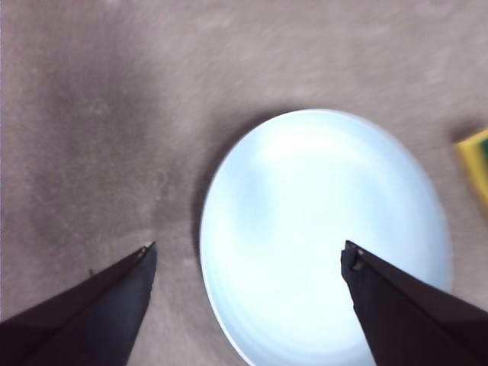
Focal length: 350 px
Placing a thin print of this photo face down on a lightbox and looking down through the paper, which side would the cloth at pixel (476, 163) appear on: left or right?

left

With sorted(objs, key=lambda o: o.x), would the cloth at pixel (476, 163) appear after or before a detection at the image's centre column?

after

